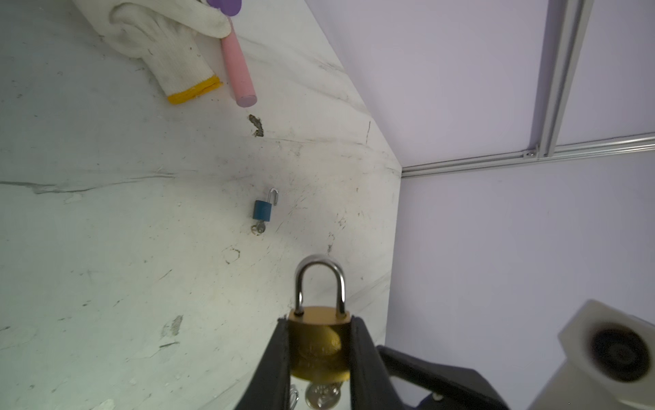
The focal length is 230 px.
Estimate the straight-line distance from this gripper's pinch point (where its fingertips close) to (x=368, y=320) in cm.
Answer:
54.7

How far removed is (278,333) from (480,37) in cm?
58.7

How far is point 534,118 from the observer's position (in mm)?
571

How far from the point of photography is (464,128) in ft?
2.13

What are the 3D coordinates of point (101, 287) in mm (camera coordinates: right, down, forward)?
(-186, 67, 194)

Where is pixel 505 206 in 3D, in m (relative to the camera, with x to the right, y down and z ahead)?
(0.534, 0.014, 0.667)

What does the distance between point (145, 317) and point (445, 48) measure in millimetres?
629

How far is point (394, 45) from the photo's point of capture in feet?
1.60

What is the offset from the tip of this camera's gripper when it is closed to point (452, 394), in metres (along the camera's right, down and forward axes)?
(0.068, 0.042, 0.024)

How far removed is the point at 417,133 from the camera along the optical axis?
70.7cm

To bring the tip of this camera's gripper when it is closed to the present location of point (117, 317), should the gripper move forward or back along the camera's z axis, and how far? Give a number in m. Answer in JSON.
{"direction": "forward", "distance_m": 0.107}

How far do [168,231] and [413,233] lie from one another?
0.73m

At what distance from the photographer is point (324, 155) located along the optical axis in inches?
18.05

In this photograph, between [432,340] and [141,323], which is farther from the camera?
[432,340]

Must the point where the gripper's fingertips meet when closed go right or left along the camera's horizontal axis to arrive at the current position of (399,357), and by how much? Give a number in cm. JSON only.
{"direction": "right", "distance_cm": 4.0}

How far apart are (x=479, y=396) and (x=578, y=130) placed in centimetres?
75.2

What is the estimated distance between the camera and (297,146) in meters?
0.40

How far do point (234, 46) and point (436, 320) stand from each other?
2.514ft

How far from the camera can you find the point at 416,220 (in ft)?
2.63

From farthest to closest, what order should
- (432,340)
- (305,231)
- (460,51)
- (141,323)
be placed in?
(432,340), (460,51), (305,231), (141,323)

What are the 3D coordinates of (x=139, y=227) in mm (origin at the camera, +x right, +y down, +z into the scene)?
(-171, 23, 216)

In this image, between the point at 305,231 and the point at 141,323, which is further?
the point at 305,231

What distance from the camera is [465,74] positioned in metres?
0.51

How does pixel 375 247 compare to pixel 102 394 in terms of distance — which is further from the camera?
pixel 375 247

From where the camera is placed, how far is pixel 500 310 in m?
0.59

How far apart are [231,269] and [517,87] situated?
67.3cm

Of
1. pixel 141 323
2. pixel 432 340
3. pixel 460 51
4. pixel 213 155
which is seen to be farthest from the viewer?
pixel 432 340
